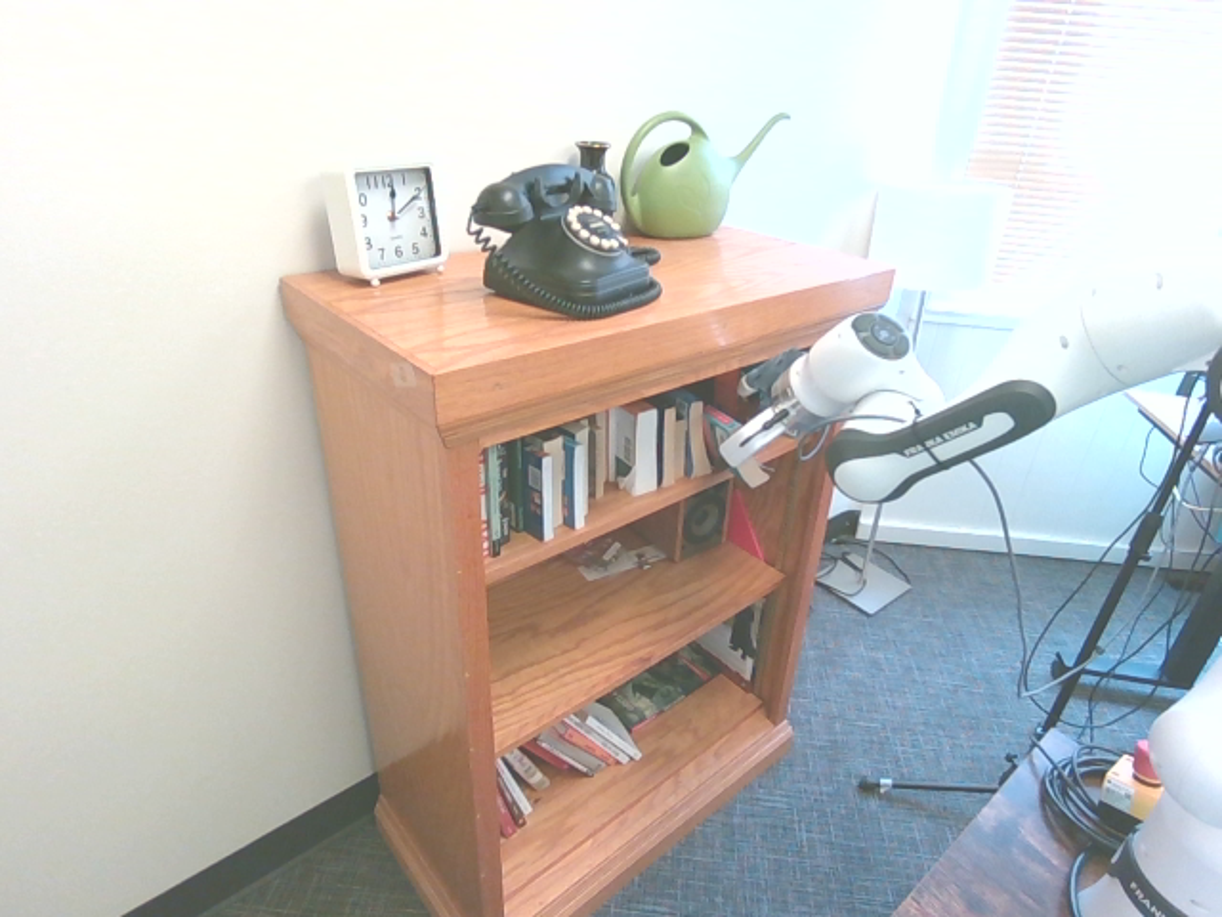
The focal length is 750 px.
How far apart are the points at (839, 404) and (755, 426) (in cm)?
10.8
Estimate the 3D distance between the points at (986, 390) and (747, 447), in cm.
31.4
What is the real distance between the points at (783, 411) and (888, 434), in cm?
17.8
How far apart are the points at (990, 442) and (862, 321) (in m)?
0.201
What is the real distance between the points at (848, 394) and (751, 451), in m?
0.146
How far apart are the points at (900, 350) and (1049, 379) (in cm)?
17.4
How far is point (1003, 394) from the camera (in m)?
0.711
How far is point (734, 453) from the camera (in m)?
0.994
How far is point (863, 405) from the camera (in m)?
0.883
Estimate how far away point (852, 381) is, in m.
0.870
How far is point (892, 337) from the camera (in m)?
0.850
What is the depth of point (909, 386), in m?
0.863
